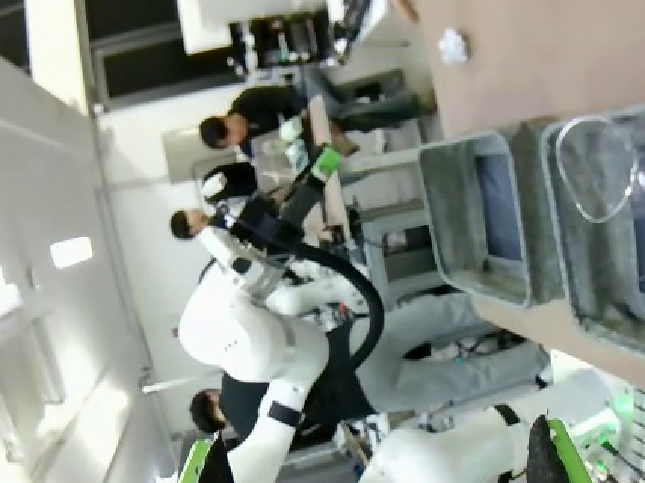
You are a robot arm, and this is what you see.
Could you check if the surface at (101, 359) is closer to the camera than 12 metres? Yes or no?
yes

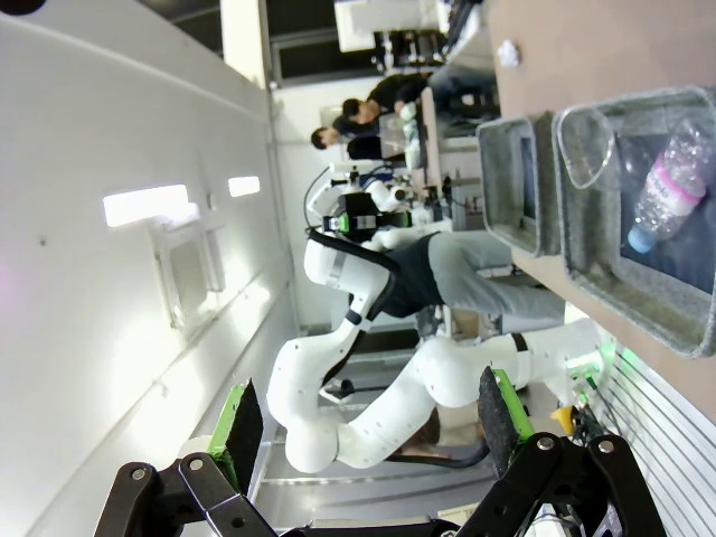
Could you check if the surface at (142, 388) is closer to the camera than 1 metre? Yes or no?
no

